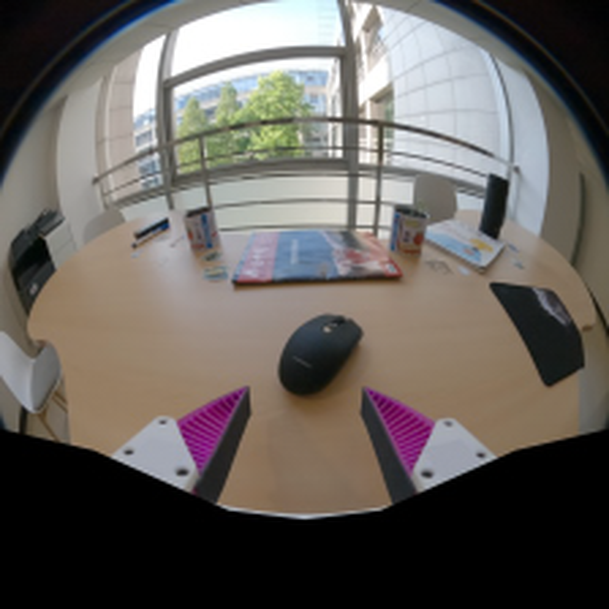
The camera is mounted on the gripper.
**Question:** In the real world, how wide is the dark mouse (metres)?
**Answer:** 0.056

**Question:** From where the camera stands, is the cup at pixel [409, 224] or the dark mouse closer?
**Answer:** dark mouse

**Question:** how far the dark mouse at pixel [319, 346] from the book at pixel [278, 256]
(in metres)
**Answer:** 0.248

